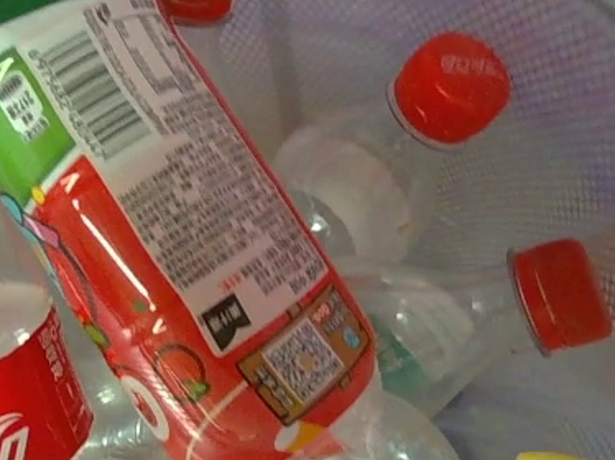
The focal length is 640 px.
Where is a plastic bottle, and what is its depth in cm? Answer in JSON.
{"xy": [235, 337], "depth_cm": 13.5}
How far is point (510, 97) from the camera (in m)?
0.178
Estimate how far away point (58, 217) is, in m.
0.141
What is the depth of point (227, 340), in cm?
13.5
